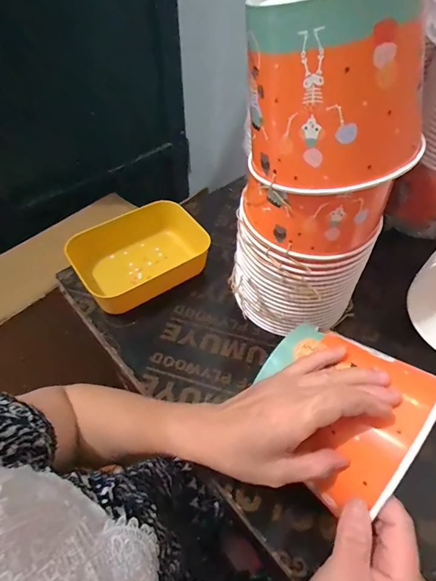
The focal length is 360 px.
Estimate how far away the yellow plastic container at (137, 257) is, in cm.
56.0
